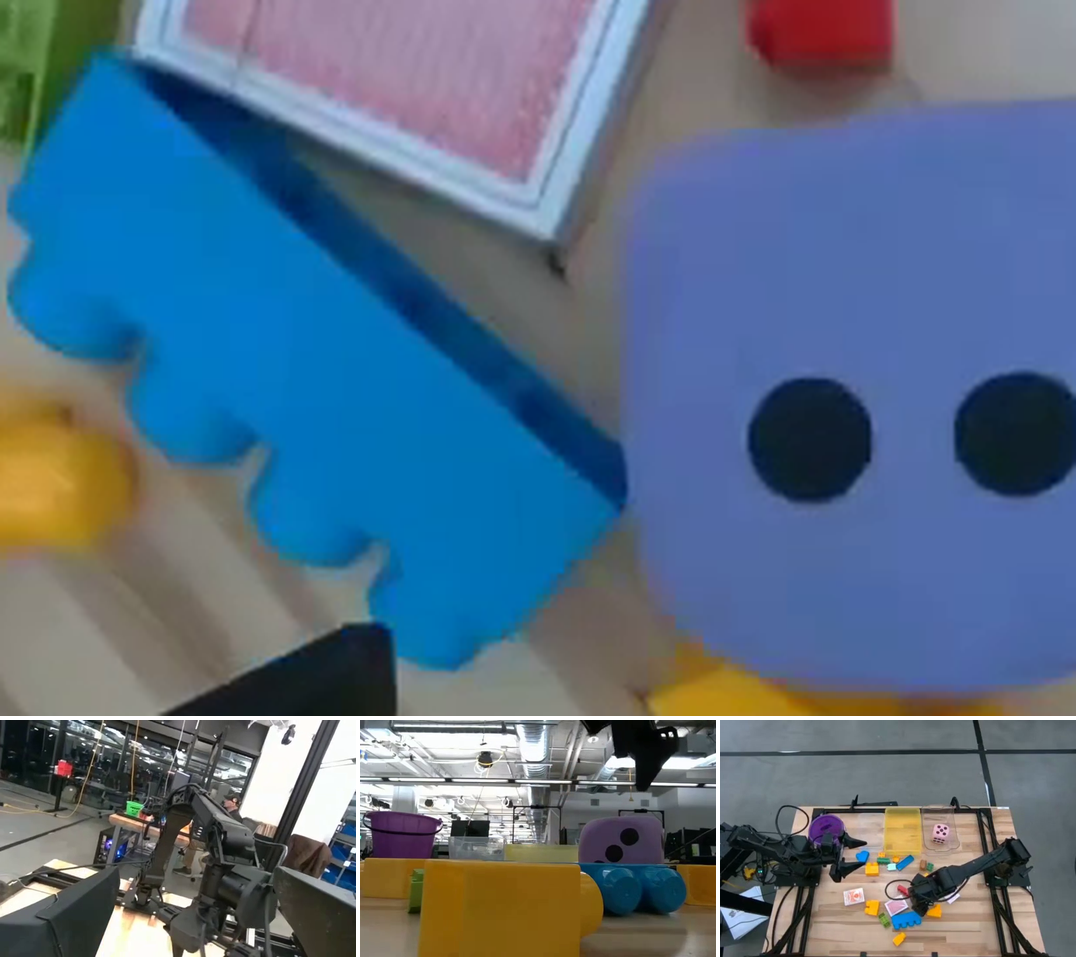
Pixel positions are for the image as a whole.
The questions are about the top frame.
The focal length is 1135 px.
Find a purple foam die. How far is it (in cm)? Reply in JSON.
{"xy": [917, 446], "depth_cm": 15.1}
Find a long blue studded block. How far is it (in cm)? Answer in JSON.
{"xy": [314, 422], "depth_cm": 21.7}
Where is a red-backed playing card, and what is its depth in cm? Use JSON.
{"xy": [416, 8], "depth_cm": 20.8}
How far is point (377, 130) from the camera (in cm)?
21.4
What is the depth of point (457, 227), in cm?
23.3
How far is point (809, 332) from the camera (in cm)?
15.1
